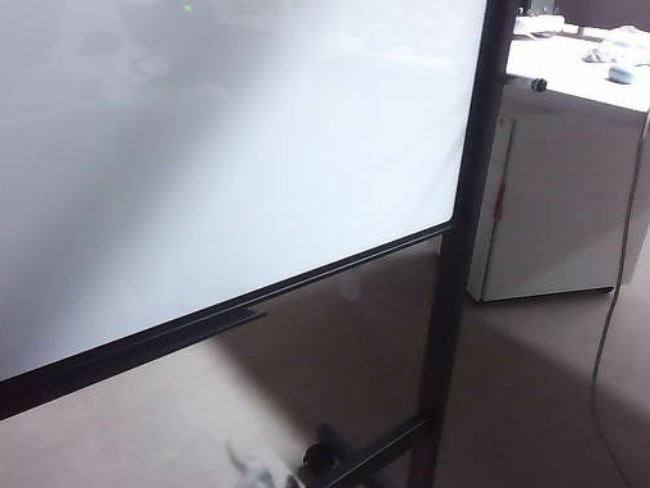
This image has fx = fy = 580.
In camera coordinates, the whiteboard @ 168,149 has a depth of 45.8 centimetres.
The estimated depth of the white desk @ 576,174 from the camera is 167.9 centimetres.
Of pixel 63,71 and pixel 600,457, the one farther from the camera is pixel 600,457.
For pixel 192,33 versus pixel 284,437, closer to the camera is pixel 192,33.
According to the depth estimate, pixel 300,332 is 164.4 centimetres from the camera.
